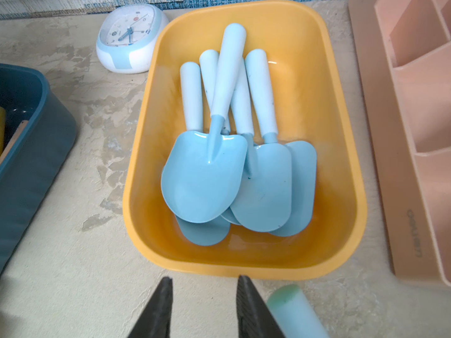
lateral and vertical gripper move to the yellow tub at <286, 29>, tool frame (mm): 86 to the right and 116 up
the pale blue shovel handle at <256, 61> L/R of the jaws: right
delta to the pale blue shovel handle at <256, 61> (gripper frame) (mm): 57 to the right, 86 up and 206 forward
